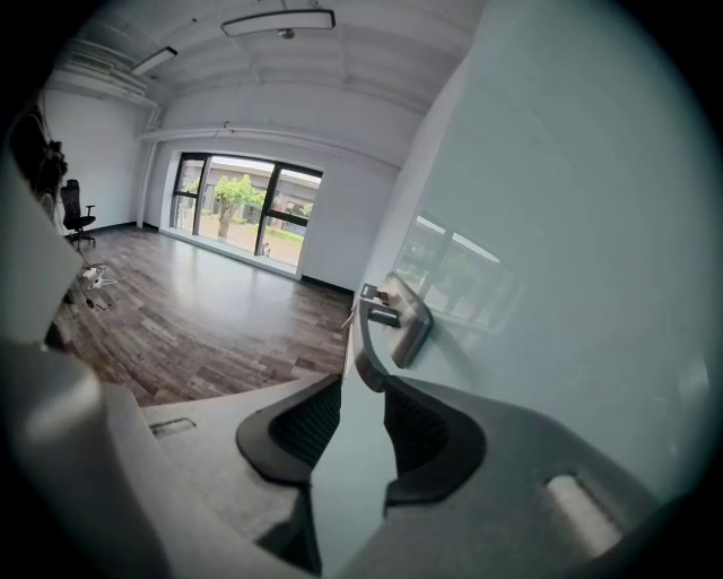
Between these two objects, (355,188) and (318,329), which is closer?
(318,329)

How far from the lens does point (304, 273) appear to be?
2.549m

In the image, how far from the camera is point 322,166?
6.884 ft

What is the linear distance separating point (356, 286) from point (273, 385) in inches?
68.89

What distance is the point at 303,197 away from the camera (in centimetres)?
236.2

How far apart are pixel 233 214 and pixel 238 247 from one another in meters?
0.592

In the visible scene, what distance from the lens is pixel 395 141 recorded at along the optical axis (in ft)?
6.079

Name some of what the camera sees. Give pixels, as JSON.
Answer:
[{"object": "door handle", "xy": [391, 321]}]

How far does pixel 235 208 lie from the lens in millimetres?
2402

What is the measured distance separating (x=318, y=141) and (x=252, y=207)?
149.6 centimetres

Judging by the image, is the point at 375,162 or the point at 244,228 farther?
the point at 244,228

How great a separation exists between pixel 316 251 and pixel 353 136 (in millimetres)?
1700

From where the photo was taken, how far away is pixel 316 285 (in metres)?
2.556

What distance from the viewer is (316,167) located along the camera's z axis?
2.134 m

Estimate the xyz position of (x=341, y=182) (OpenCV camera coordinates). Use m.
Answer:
(-0.301, -1.453, 2.146)

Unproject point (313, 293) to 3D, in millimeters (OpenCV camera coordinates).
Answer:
(-693, 85, 2312)

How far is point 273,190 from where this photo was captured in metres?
2.344

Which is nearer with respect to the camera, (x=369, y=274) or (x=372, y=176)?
(x=369, y=274)
